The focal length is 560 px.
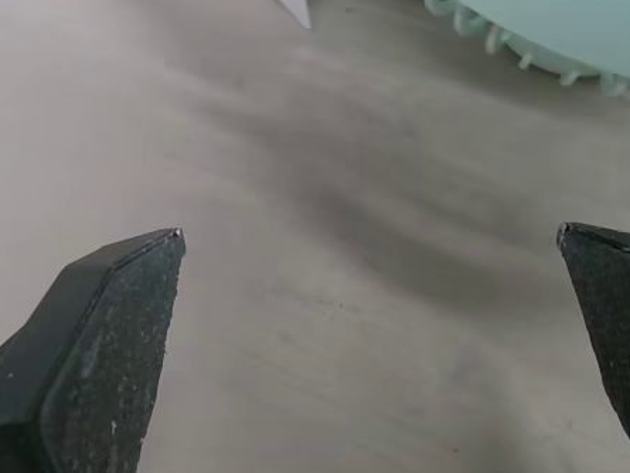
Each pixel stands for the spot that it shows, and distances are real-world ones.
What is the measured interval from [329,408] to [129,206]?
3.17 inches

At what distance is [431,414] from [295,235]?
57 millimetres

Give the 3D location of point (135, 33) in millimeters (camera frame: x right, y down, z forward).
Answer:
(-63, -72, 196)

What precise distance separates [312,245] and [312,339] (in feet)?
0.084

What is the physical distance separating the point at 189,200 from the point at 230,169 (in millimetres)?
15

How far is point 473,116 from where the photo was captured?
0.543 feet

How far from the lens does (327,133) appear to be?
0.551ft

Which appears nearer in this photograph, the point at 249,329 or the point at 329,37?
the point at 249,329

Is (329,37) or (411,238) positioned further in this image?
(329,37)

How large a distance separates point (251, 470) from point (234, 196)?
0.073m

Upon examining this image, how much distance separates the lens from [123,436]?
0.074 m

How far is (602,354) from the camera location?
0.087 meters

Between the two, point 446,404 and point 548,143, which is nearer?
point 446,404

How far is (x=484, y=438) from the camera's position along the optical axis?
124 mm

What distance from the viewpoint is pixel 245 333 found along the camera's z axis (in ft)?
0.465

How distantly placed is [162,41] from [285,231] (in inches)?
3.51

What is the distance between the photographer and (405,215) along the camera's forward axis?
0.152m

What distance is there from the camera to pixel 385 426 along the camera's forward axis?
0.129 metres

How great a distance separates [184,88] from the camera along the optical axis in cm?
18.2

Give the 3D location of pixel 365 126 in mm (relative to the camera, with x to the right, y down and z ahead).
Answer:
(16, -33, 168)

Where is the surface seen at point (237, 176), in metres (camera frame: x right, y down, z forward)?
(-0.023, -0.018, 0.163)
